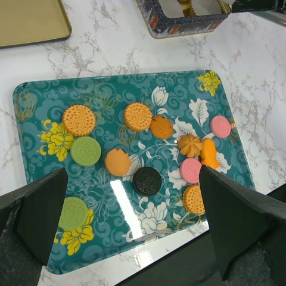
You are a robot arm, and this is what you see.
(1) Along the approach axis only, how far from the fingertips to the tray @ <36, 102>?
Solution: About 184 mm along the axis.
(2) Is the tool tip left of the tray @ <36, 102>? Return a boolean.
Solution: false
